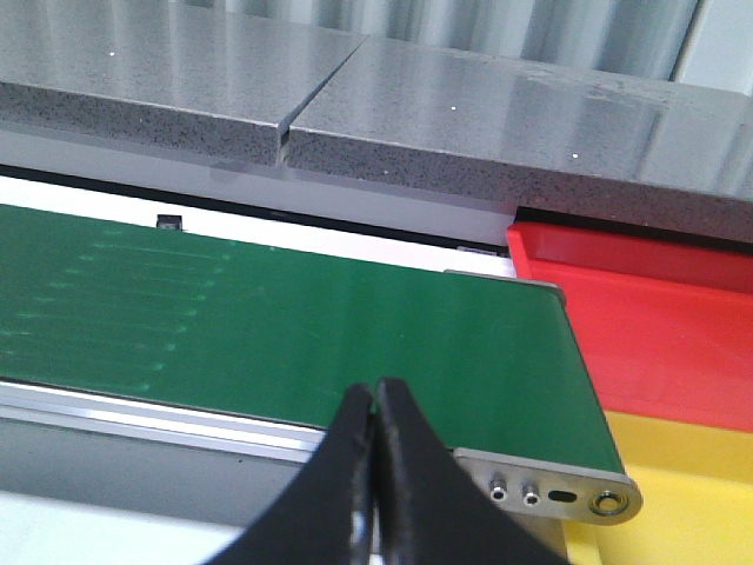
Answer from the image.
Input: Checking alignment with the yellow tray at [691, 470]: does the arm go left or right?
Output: Right.
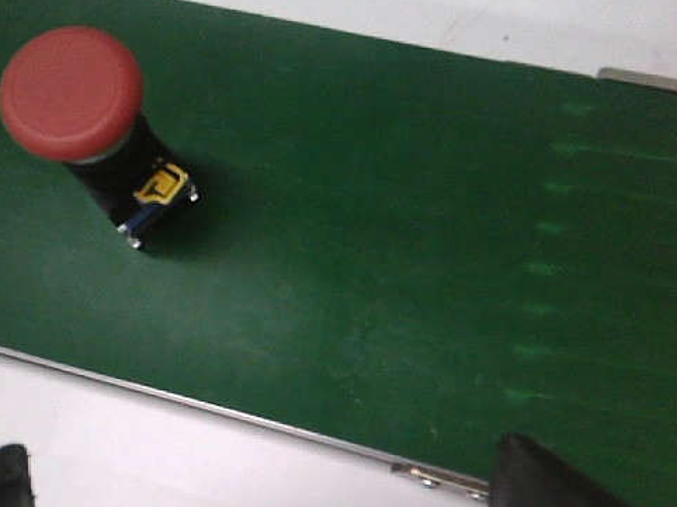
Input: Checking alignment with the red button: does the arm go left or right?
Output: Left.
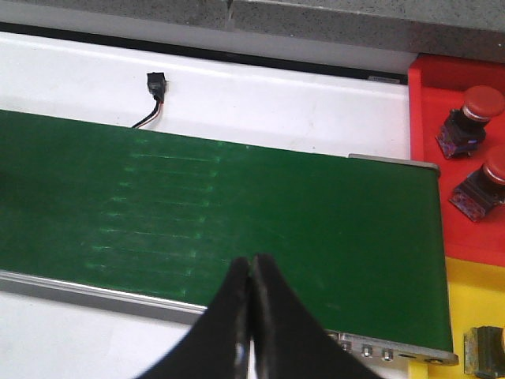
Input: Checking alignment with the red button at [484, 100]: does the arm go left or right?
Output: Right.
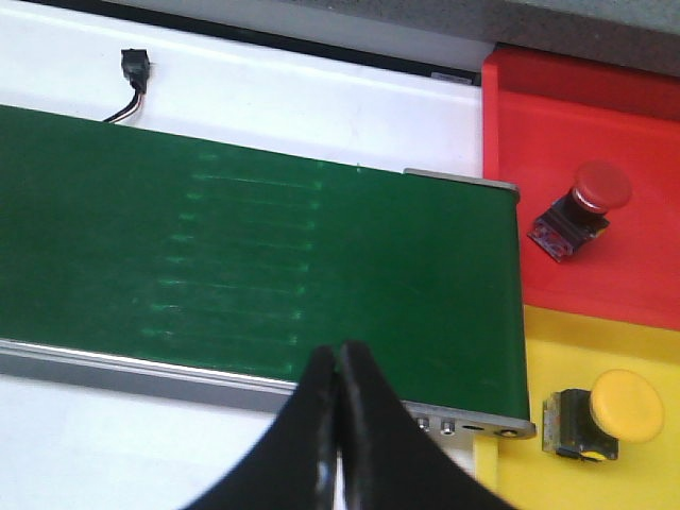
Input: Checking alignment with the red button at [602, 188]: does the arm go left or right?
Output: Right.
